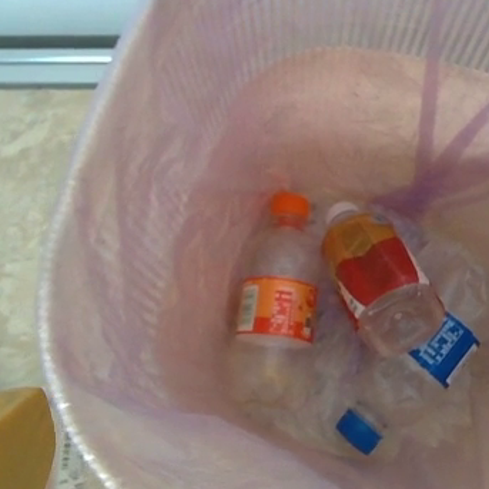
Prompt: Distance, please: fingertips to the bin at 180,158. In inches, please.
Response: approx 7.0 in

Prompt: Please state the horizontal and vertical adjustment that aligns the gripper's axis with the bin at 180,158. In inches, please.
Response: left: 1.8 in and down: 0.8 in

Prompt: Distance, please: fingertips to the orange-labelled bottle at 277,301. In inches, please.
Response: approx 12.0 in

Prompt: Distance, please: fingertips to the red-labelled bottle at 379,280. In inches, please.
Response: approx 10.9 in

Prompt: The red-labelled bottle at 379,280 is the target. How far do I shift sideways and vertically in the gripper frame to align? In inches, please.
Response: right: 2.5 in and down: 5.1 in

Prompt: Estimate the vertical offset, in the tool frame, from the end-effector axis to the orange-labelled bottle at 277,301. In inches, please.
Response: down: 6.4 in

